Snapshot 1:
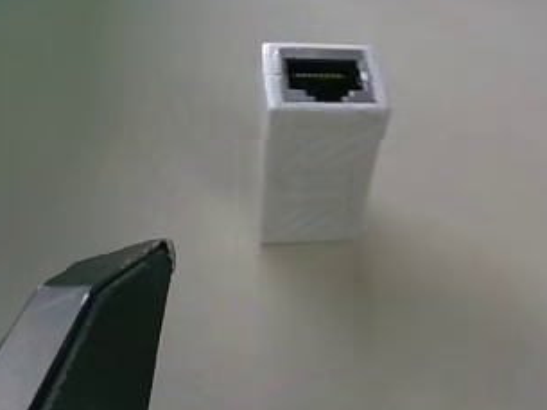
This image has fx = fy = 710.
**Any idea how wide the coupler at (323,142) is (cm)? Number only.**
2.0

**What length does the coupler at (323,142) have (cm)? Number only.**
3.6

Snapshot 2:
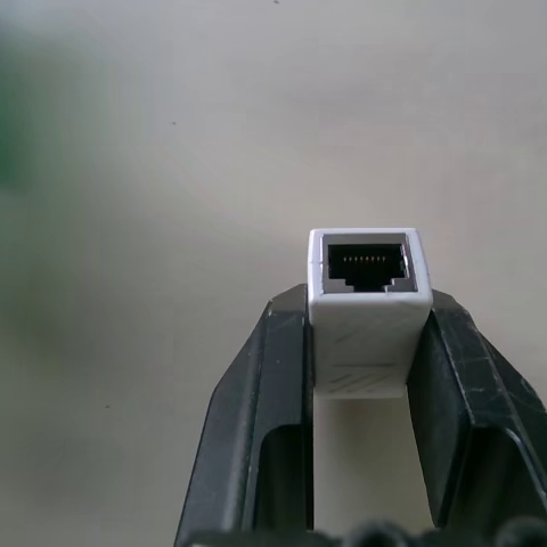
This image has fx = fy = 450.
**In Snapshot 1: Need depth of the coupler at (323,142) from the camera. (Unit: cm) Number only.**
11.9

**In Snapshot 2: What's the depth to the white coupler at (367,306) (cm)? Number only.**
7.5

